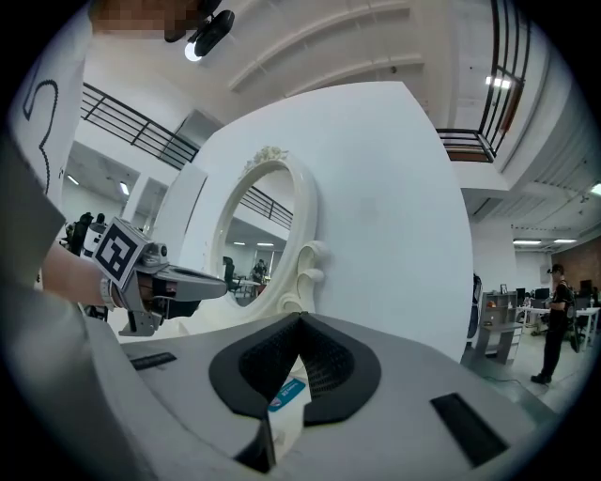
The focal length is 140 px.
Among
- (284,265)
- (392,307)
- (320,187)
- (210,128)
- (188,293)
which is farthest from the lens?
(210,128)

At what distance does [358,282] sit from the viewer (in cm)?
29.5

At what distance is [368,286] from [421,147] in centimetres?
40.5

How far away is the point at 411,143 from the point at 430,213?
0.228 metres

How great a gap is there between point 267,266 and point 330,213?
248mm

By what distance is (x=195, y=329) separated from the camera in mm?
377

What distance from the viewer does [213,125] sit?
316.0 centimetres

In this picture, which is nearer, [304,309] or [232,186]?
[304,309]

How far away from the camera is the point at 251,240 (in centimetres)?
53.2

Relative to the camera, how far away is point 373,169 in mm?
342

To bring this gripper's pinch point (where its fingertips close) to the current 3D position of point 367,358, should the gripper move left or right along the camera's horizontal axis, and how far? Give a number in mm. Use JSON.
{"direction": "right", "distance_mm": 38}

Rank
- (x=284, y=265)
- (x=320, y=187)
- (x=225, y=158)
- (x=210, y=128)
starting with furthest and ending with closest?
(x=210, y=128) > (x=225, y=158) > (x=320, y=187) > (x=284, y=265)

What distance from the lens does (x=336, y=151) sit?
40.6 cm

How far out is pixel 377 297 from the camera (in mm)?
266

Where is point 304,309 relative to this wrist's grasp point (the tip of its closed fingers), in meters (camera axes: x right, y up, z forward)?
(0.014, -0.096, 0.177)

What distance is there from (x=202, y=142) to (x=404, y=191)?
496.0 cm

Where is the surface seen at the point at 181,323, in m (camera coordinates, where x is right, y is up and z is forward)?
(-0.438, -0.307, 0.380)

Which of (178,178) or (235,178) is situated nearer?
(235,178)

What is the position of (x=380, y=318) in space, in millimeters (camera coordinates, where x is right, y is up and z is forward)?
(164, -162, 250)

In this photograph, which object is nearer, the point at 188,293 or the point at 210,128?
the point at 188,293

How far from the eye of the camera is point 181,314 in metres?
0.172

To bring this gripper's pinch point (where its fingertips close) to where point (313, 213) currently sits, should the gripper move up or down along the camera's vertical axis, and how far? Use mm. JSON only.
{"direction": "up", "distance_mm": 120}

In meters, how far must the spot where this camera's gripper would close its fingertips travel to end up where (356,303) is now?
0.234

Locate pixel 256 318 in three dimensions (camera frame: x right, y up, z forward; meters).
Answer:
(-0.117, -0.208, 0.334)

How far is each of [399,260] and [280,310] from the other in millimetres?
290

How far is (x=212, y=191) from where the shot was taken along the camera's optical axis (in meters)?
0.853

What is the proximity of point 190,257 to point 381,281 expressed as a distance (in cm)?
103.0
